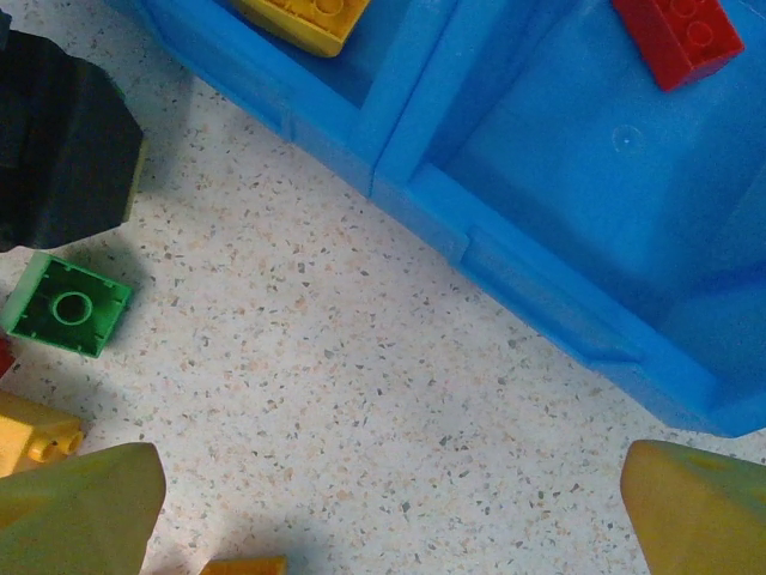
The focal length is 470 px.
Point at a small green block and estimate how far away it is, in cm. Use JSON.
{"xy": [62, 306], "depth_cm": 18.2}
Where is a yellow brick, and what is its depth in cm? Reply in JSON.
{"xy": [38, 434], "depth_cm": 16.4}
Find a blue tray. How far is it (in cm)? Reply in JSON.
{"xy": [596, 197], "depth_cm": 22.5}
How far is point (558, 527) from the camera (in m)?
0.199
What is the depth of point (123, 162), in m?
0.167
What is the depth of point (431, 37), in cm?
12.7
